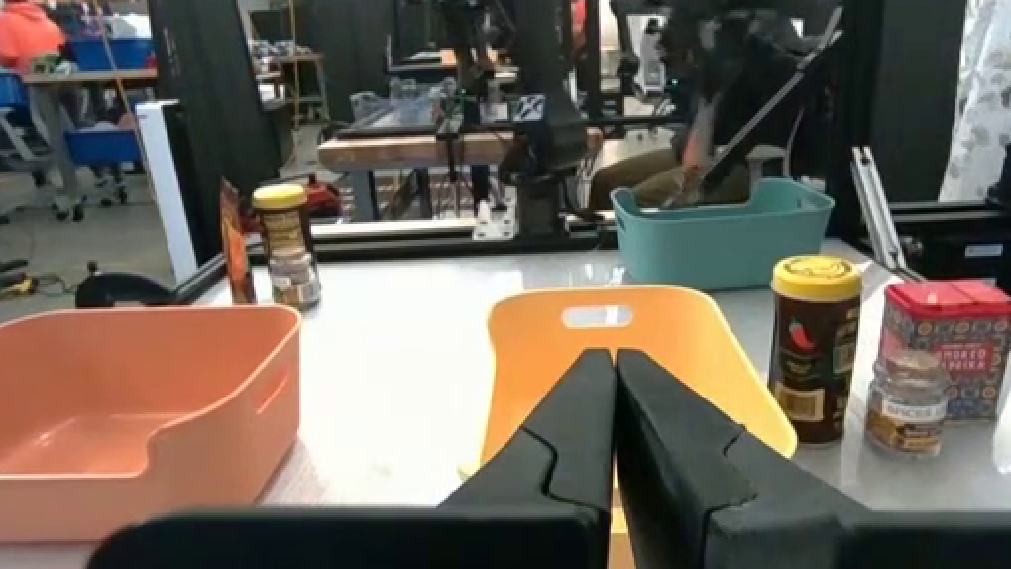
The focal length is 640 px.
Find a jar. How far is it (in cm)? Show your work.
Pixel: (904, 419)
Edges: (900, 455), (915, 349)
Size in pixels = √((915 - 900)² + (455 - 349)²) = 107 px
Real size ≈ 6.4 cm
Distance from the camera = focal length × real size / size in pixels = 640 × 6.4 / 107 = 38.3 cm
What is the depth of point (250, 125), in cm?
319.2
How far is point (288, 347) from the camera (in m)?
0.383
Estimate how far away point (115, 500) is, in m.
0.309
